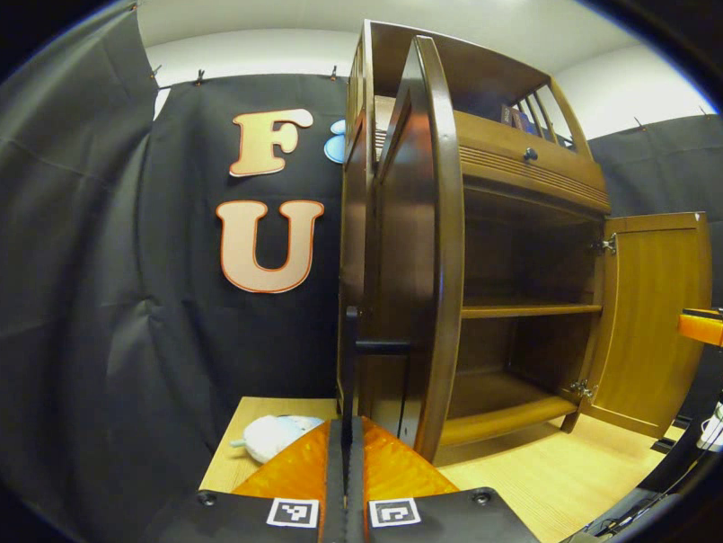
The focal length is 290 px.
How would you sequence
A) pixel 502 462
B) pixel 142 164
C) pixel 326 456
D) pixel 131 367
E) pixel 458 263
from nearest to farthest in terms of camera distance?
1. pixel 326 456
2. pixel 458 263
3. pixel 502 462
4. pixel 131 367
5. pixel 142 164

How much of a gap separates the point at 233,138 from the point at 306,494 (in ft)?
3.499

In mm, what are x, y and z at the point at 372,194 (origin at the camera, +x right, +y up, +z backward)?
(16, 122, -388)

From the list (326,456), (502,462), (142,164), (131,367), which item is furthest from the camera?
(142,164)

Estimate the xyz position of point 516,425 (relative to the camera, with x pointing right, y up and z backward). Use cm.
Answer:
(34.6, -36.5, -46.9)

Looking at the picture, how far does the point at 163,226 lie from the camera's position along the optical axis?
2.549 ft

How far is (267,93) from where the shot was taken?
2.852ft

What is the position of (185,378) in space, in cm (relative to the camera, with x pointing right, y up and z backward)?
(-59.0, -40.4, -77.2)

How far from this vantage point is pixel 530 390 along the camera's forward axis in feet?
2.100

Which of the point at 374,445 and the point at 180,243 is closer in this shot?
the point at 374,445

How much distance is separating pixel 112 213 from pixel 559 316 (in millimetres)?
1312

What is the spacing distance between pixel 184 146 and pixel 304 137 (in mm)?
444

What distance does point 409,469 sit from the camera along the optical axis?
0.079 m

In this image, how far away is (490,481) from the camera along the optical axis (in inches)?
14.34

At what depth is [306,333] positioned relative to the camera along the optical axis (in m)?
0.862

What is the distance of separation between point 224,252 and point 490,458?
3.147 ft

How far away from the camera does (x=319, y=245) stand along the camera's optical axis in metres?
0.855

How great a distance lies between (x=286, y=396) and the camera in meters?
0.861

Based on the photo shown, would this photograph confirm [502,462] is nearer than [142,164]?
Yes

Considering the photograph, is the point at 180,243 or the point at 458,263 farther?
the point at 180,243

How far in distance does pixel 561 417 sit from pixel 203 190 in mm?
1384

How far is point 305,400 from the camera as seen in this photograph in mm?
836

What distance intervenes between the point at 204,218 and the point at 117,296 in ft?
1.295
